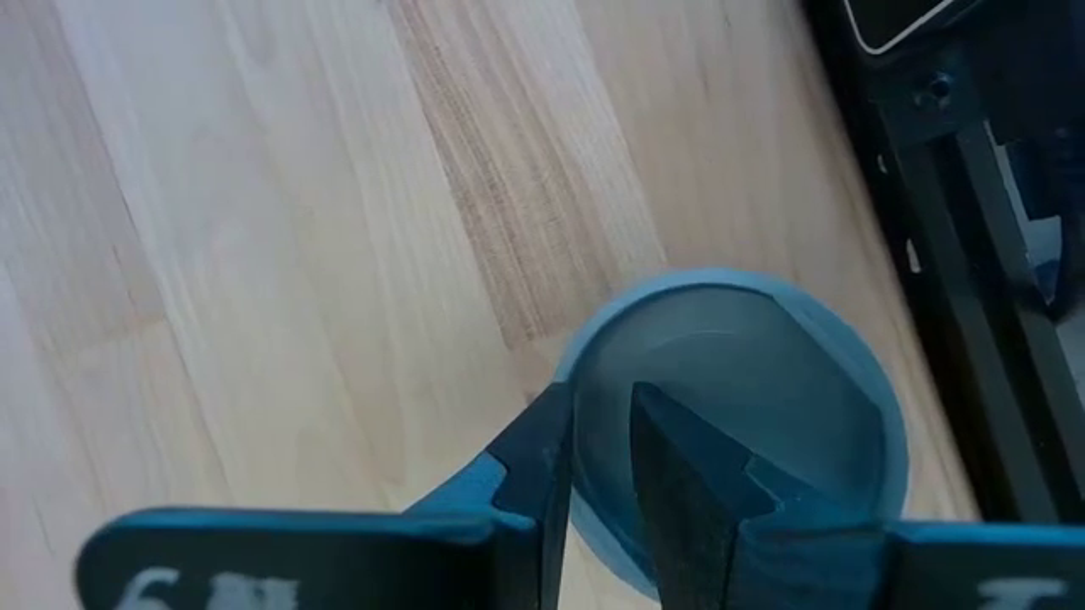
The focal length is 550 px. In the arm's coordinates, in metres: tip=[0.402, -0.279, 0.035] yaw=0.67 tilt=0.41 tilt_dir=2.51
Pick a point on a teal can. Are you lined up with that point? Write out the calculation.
Teal can: at (763, 407)
Spot straight below the gripper: (600, 393)
Gap right in the picture ≈ 0.039 m
Gap up in the picture ≈ -0.004 m
Picture right, in the arm's axes = (cos(yaw), sin(yaw)) = (cos(0.67), sin(0.67)) = (0.784, 0.621)
Picture up, in the arm's axes = (-sin(yaw), cos(yaw)) = (-0.621, 0.784)
Move = gap right × picture right + gap up × picture up = 0.039 × (0.784, 0.621) + (-0.004) × (-0.621, 0.784) = (0.033, 0.021) m
Target = tip + move = (0.402, -0.279) + (0.033, 0.021) = (0.435, -0.258) m
Distance to move = √(0.033² + 0.021²) = 0.039 m
Lined up (within 0.02 m)? 0.039 ≥ 0.02, so no
